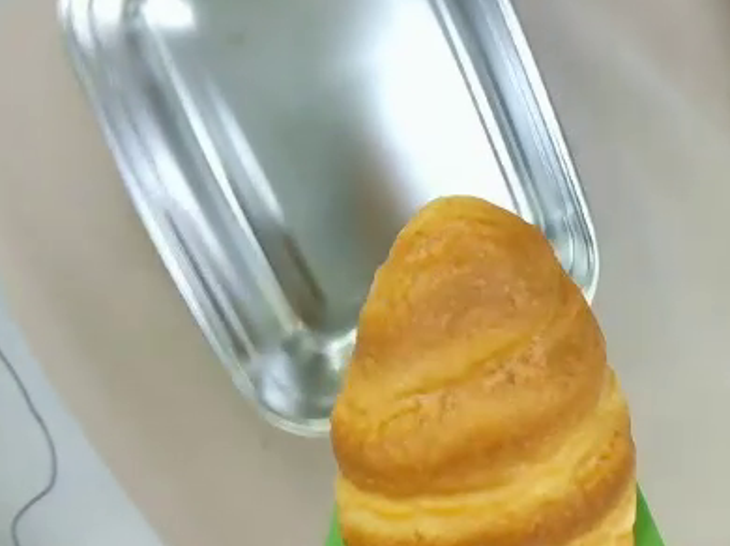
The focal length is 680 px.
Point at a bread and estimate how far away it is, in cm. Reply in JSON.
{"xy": [483, 470], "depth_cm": 10.1}
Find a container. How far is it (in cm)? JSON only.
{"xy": [313, 124], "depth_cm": 24.3}
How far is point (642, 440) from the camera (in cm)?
31.0
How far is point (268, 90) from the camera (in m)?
0.24
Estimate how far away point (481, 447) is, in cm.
10.0
